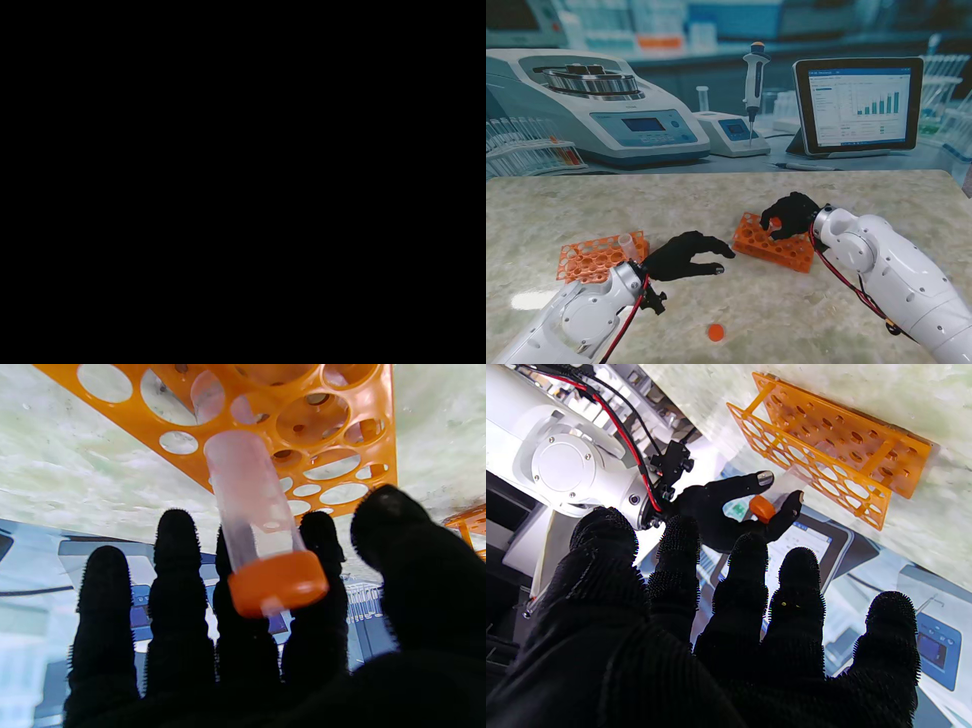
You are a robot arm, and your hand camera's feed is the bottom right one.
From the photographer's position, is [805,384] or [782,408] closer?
[805,384]

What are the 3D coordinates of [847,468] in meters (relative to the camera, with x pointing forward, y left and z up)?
(0.248, -0.104, 0.068)

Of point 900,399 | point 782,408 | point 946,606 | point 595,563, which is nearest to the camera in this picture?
point 595,563

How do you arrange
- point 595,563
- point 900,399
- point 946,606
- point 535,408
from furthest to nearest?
point 946,606 → point 535,408 → point 900,399 → point 595,563

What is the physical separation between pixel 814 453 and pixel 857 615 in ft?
1.59

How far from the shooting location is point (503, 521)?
3.97 m

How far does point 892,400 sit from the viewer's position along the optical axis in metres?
0.22

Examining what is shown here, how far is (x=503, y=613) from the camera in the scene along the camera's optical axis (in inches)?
150.72

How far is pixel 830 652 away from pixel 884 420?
512mm

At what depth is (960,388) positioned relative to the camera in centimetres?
17.4

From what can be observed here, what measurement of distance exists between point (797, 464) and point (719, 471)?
85.4 centimetres

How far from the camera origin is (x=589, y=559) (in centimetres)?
7.3

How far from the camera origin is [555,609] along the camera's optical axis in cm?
6.4

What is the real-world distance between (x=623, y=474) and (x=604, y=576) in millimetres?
262

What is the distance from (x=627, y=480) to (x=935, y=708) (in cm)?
60.1

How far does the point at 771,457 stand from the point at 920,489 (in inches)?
7.00

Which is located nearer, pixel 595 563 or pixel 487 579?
pixel 595 563

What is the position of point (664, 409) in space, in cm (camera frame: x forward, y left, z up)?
(186.1, 44.2, 93.0)

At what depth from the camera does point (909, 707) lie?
89 mm

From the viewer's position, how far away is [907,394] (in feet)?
0.67

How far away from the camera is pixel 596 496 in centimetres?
30.0

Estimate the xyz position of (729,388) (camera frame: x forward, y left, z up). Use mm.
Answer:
(427, -1, 244)

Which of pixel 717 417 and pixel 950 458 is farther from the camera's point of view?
pixel 717 417
